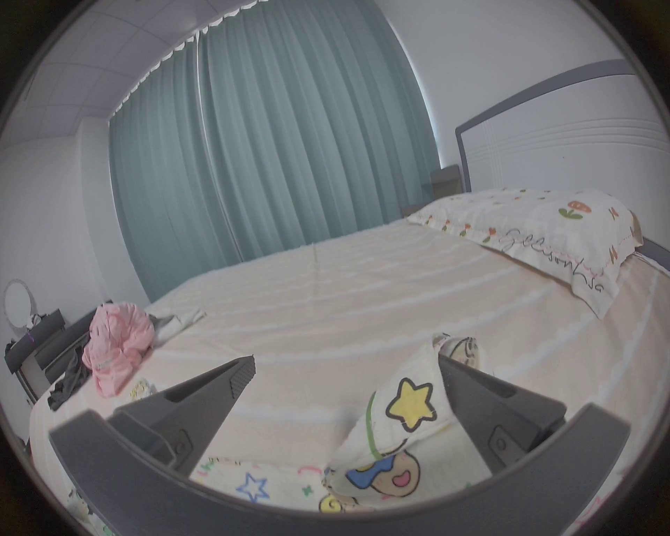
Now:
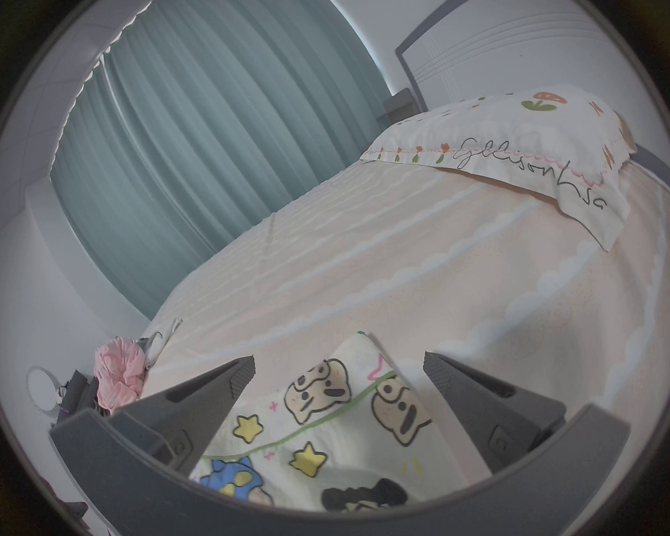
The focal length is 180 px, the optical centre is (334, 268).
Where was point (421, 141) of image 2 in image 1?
[471, 220]
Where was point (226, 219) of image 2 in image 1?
[262, 234]
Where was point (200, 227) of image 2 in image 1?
[234, 232]
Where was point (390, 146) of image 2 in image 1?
[440, 216]
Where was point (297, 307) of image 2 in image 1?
[372, 332]
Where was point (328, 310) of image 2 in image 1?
[407, 338]
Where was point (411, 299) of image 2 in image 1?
[475, 338]
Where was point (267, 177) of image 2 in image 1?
[312, 208]
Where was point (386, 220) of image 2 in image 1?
[444, 279]
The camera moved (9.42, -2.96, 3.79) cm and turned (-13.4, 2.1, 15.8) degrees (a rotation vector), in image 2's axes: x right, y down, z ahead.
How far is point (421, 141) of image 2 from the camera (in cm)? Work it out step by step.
In image 1: (471, 220)
Lens distortion: too large to triangulate
Depth ≈ 31.4 cm
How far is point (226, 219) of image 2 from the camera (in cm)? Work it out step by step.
In image 1: (262, 234)
Lens distortion: too large to triangulate
Depth ≈ 115.7 cm
